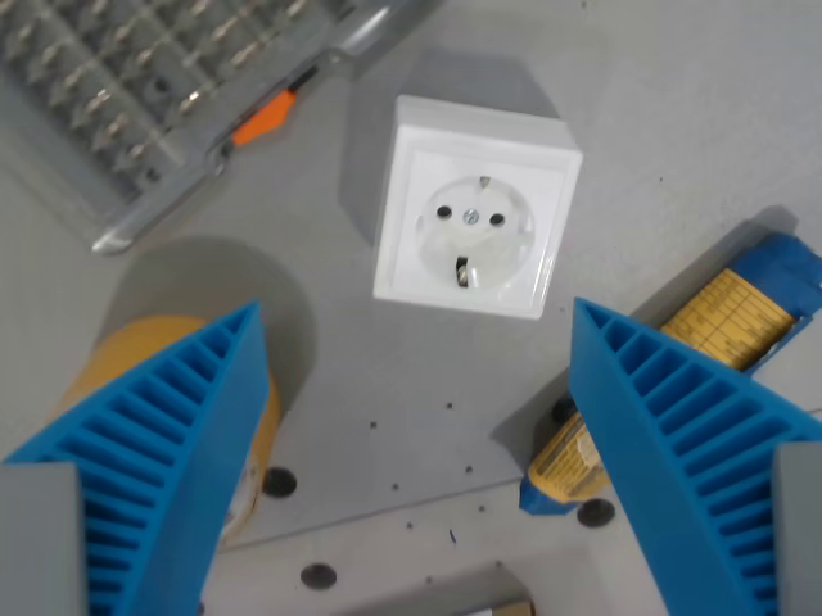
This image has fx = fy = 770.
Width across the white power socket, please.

6.1 centimeters

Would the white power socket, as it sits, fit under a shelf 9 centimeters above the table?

yes

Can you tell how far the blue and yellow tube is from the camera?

29.8 centimeters

